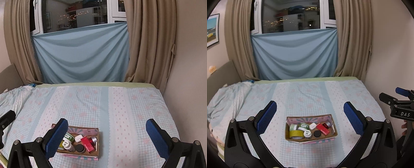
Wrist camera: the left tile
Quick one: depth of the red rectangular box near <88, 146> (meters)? Approximately 0.415 meters
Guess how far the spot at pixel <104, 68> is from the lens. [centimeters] Approximately 110.3 centimeters
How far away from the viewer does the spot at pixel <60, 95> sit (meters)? Approximately 0.815 meters
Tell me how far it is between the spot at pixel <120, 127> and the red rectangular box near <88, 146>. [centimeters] Approximately 23.9 centimeters
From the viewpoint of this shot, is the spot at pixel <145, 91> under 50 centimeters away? No
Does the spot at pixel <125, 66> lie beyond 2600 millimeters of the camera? No
